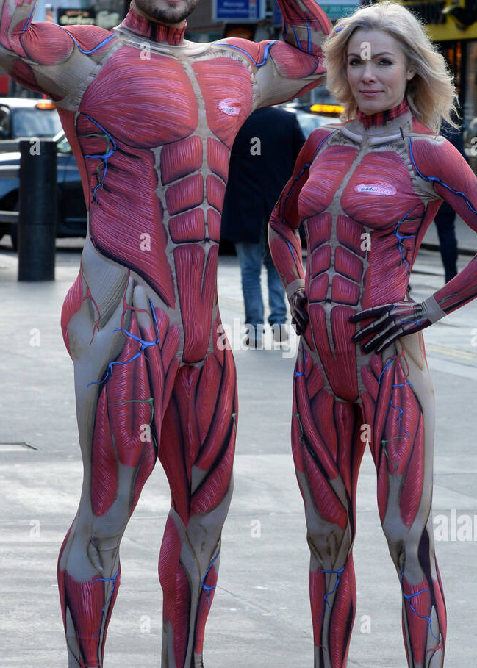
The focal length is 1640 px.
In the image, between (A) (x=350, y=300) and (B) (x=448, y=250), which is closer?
(A) (x=350, y=300)

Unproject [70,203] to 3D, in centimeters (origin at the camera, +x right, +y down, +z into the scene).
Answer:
(-206, -160, 2015)

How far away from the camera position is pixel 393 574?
20.3 ft

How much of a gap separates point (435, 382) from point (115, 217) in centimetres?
662

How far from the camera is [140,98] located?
431 centimetres

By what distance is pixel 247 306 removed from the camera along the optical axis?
12243 millimetres

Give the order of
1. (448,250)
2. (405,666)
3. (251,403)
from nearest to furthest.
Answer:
(405,666) → (251,403) → (448,250)

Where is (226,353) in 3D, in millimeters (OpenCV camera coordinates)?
(-35, 55, 4524)

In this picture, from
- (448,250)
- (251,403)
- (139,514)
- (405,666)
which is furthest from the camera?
(448,250)

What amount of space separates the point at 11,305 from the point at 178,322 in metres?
10.2

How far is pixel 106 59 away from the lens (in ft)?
14.3

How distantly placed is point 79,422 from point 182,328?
38 centimetres

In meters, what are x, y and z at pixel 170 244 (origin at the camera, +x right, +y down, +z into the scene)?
(-0.18, -0.24, 4.34)

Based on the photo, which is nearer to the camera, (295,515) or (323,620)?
(323,620)

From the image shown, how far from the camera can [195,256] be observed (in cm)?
437

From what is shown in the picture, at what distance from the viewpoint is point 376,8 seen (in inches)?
171

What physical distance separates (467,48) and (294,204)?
25.6 metres

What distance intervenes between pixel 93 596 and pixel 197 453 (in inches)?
18.9

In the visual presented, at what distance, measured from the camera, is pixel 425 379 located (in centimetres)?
430

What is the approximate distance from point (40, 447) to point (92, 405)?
423 centimetres

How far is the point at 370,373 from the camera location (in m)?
4.24

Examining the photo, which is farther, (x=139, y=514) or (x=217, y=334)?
(x=139, y=514)

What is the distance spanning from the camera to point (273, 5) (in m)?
29.5
